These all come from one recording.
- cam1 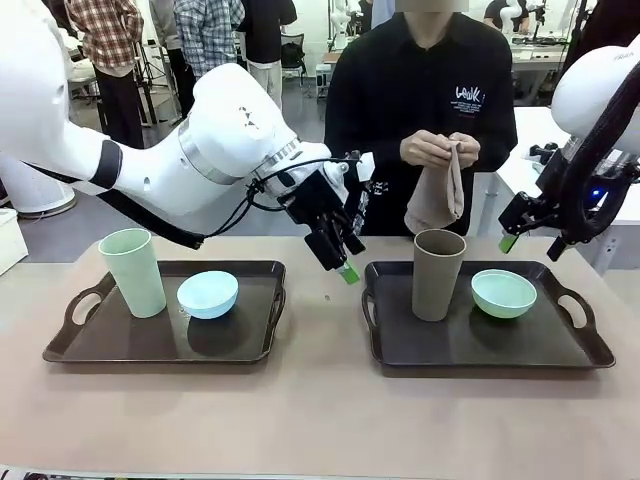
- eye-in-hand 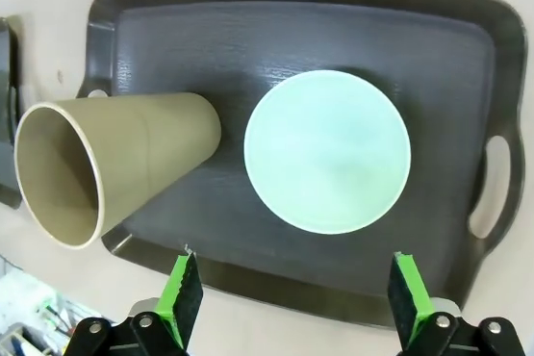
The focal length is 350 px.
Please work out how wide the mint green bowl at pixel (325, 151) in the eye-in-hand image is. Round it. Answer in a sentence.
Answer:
The mint green bowl at pixel (325, 151) in the eye-in-hand image is roughly 11 centimetres across.
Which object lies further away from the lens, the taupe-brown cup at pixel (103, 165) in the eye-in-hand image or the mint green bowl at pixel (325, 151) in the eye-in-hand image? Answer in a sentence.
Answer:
Of the taupe-brown cup at pixel (103, 165) in the eye-in-hand image and the mint green bowl at pixel (325, 151) in the eye-in-hand image, the one with the larger depth is the mint green bowl.
